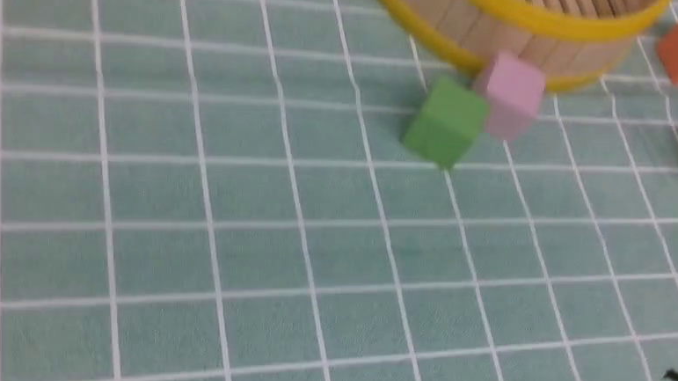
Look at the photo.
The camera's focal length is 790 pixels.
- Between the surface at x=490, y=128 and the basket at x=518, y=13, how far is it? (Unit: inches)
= 2.7
